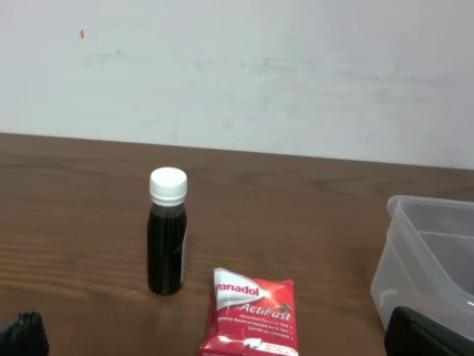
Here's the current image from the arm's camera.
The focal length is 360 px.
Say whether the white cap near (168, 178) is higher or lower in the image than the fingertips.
higher
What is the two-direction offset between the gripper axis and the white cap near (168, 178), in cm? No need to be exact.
left 3 centimetres, down 4 centimetres
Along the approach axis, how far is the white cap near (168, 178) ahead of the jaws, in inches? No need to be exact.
7 inches
